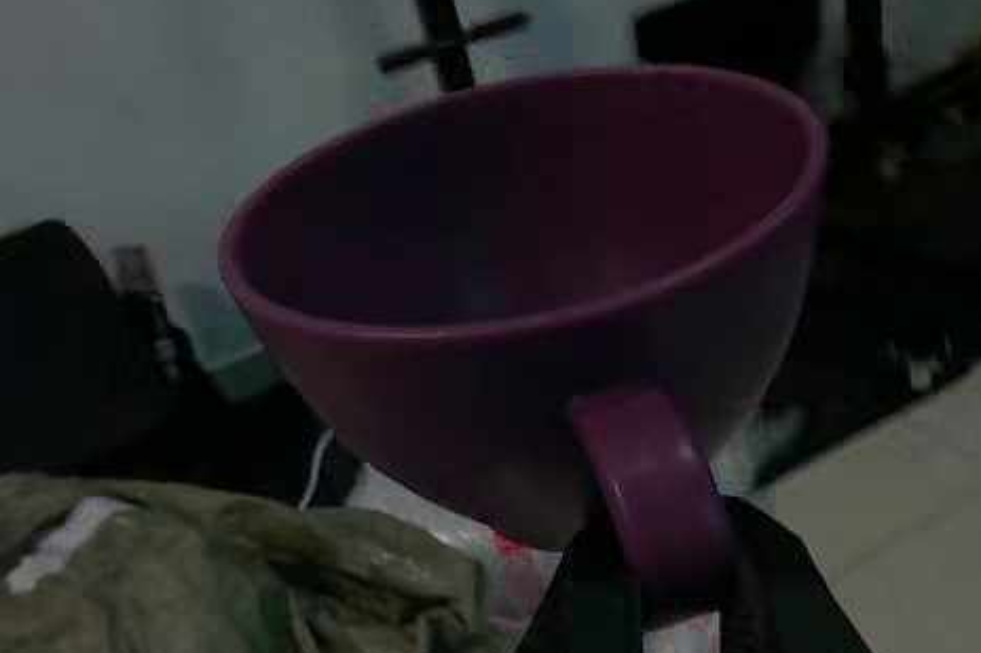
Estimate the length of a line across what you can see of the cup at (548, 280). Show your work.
Real size: about 8.1 cm
Opposite edges: (323, 418), (816, 118)
Apparent size = sqrt((816 - 323)^2 + (418 - 118)^2) = 577 px
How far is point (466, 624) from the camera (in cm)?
70.4
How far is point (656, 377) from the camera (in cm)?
9.8
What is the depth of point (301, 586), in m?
0.760
